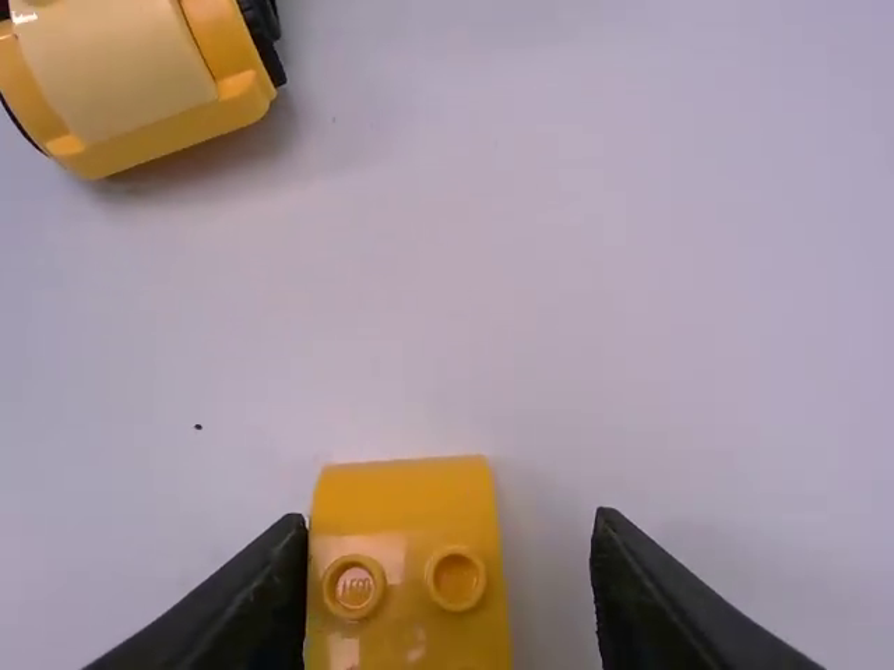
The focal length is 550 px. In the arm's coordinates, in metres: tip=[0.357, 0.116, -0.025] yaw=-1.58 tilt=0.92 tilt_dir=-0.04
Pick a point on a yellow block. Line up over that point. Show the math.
Yellow block: pixel (405, 510)
Spot straight below the gripper: (452, 542)
Offset right in the image ≈ -0.008 m
Offset up in the image ≈ 0.004 m
Image right, in the arm's axes = (cos(yaw), sin(yaw)) = (cos(-1.58), sin(-1.58)) = (-0.009, -1.000)
Image up, in the arm's axes = (-sin(yaw), cos(yaw)) = (1.000, -0.009)
Move = offset right * image right + offset up * image up = -0.008 * (-0.009, -1.000) + 0.004 * (1.000, -0.009) = (0.004, 0.008) m
New position = tip + move = (0.357, 0.116) + (0.004, 0.008) = (0.361, 0.124) m
Length of the move = sqrt(0.004^2 + 0.008^2) = 0.009 m
Lined up to begin with (within 0.02 m)? 0.009 < 0.02, so yes
